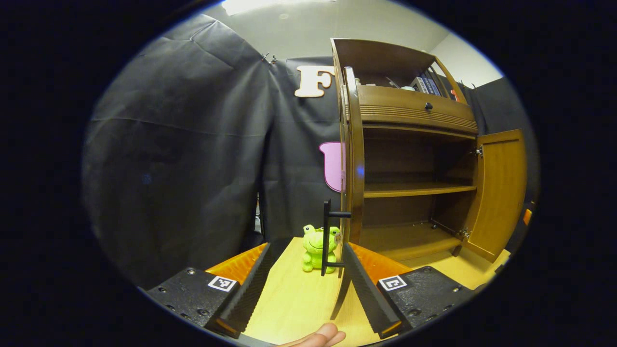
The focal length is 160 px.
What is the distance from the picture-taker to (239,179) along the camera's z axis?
0.524 meters

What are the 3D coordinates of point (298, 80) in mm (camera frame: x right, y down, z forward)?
(-66, -675, 789)

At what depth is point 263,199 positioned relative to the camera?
72.4cm

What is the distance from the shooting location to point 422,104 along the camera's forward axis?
13.32 inches

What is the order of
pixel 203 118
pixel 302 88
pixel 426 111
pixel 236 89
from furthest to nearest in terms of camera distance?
pixel 302 88, pixel 236 89, pixel 203 118, pixel 426 111

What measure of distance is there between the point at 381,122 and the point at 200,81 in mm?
611

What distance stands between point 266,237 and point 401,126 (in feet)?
2.656

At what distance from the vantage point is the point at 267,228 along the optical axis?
0.728 meters

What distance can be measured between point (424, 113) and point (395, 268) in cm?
49.1

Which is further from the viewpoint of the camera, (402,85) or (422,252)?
(402,85)

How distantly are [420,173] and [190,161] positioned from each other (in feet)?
3.240

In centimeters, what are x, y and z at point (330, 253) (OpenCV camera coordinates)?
(8.1, 32.2, 49.4)

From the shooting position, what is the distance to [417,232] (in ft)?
1.930

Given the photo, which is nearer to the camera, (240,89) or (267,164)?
(240,89)

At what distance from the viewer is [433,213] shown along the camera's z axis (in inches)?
25.50

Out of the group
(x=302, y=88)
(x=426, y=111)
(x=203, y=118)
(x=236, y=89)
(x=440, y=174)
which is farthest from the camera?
(x=302, y=88)

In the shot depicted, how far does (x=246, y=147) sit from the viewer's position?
0.563 meters

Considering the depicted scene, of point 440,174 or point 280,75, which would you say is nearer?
point 440,174

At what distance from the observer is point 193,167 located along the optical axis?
36.1 cm

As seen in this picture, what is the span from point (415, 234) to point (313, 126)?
83.6 cm

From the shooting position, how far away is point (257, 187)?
2.021 ft

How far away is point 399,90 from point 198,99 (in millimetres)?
648

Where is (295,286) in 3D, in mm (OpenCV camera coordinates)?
(-46, 446, 408)
